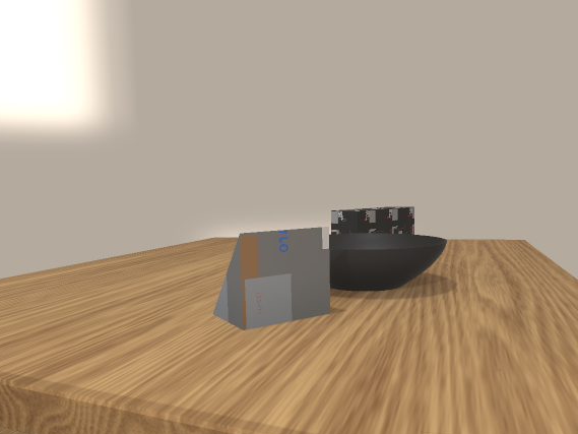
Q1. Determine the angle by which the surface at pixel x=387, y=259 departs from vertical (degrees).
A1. 28 degrees

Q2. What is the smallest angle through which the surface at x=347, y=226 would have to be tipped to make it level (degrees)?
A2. 90 degrees

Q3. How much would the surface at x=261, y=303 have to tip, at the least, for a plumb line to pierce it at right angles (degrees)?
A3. 90 degrees

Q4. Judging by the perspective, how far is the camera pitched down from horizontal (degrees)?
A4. 3 degrees

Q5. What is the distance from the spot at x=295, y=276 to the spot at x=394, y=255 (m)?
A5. 0.112 m

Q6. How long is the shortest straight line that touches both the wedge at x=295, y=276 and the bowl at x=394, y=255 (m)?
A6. 0.036 m

